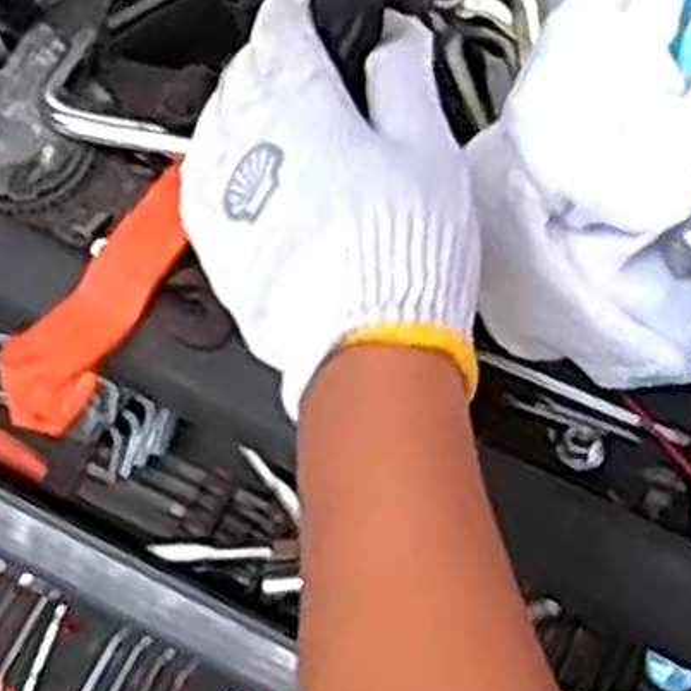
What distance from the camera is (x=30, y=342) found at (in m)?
0.552

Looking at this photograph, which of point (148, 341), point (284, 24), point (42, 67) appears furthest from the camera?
point (42, 67)

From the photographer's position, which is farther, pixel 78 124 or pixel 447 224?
pixel 78 124

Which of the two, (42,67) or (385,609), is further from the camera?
(42,67)

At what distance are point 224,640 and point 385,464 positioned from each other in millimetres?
311

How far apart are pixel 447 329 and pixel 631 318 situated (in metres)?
0.125

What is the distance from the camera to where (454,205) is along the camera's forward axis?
0.432 meters

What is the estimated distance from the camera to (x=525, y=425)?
568 millimetres

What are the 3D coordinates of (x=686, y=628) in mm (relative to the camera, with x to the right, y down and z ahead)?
(135, 111, 526)

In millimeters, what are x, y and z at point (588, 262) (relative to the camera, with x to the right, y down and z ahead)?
(95, -32, 508)

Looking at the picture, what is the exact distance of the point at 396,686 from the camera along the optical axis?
0.347 m

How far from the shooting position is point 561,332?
0.518 meters

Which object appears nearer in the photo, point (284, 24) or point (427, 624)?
point (427, 624)

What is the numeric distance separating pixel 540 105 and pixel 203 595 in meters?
0.316

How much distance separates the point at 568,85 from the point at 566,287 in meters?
0.080

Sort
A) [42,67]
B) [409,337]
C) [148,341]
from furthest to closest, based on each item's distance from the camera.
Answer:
[42,67]
[148,341]
[409,337]

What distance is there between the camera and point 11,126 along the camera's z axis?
62.6 centimetres

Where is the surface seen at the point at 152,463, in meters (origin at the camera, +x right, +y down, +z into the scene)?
(-0.105, 0.063, 0.736)

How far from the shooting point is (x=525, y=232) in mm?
494

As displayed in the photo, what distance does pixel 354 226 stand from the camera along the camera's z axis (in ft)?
1.394

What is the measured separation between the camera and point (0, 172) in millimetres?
612

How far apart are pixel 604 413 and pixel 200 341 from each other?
0.174 meters
